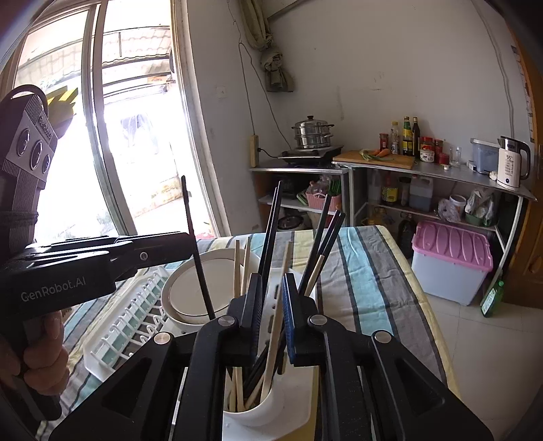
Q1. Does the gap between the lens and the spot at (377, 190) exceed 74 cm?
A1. yes

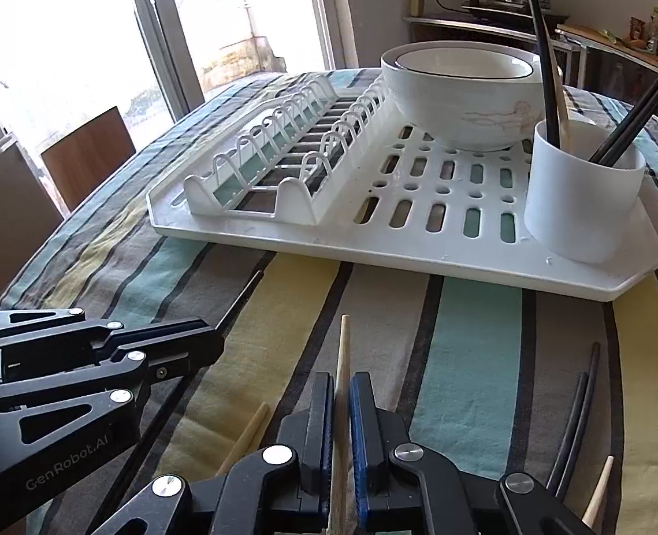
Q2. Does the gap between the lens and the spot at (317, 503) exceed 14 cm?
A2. no

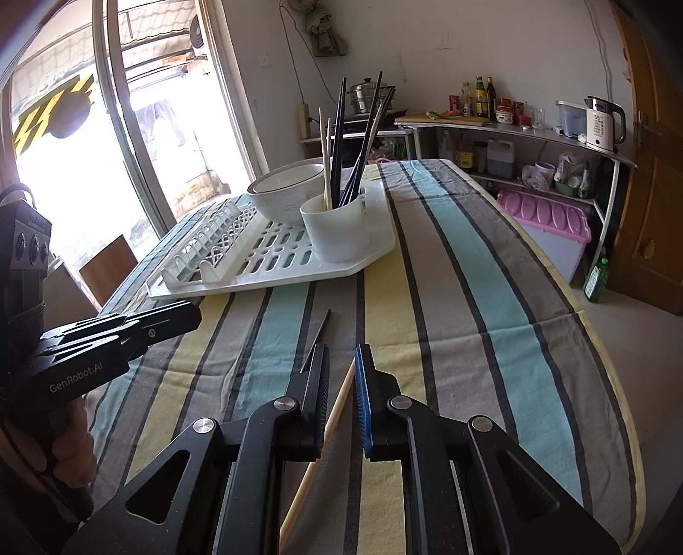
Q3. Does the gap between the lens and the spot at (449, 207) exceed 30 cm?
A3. yes

